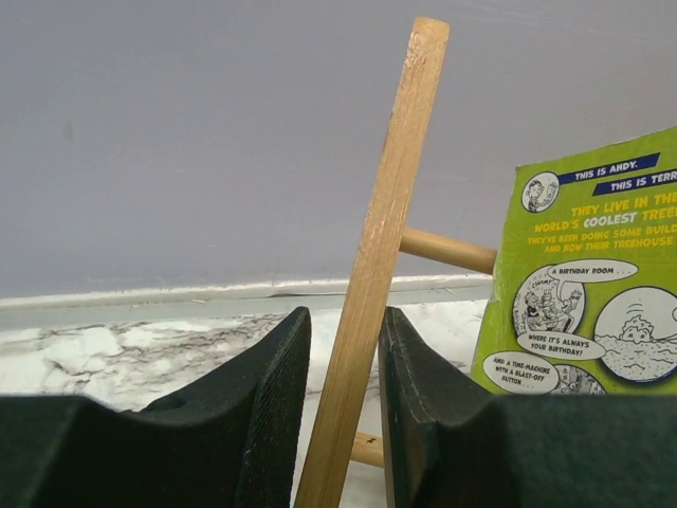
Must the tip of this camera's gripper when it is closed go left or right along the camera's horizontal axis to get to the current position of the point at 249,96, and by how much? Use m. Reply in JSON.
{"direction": "left", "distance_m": 0.059}

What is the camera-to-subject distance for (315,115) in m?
0.323

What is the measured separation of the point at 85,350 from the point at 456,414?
13.03 inches

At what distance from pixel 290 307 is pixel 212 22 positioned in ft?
0.705

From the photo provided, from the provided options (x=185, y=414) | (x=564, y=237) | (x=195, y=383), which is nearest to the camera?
(x=185, y=414)

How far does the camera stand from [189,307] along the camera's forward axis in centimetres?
36.5

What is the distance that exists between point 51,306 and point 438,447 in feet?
1.199

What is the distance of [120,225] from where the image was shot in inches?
13.26

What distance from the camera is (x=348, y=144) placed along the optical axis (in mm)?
343

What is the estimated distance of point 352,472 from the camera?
0.264 meters

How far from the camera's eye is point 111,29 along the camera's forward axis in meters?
0.264

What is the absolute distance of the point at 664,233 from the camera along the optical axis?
16.6cm

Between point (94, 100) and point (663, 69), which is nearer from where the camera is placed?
point (94, 100)

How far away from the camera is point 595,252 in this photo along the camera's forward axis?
0.190m

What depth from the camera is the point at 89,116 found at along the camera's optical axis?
0.945 ft

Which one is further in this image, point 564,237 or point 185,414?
point 564,237

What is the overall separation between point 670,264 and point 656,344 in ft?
0.100

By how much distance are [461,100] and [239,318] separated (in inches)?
9.38

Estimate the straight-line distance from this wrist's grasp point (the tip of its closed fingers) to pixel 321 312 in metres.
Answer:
0.232

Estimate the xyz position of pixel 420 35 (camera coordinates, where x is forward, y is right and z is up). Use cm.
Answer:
(13.5, 2.5, 6.5)

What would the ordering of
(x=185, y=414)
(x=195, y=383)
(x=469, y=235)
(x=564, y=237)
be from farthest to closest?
(x=469, y=235) > (x=564, y=237) > (x=195, y=383) > (x=185, y=414)

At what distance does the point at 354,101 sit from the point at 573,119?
19.7cm

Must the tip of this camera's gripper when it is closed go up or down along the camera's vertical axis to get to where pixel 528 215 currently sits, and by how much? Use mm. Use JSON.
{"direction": "up", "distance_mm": 40}

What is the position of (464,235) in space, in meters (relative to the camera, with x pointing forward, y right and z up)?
(0.428, 0.120, 0.017)

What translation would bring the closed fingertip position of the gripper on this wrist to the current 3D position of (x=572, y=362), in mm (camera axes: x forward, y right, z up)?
(33, 95, -24)

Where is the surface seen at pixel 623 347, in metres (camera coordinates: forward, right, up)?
(0.166, 0.108, -0.035)

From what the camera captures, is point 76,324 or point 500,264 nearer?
point 500,264
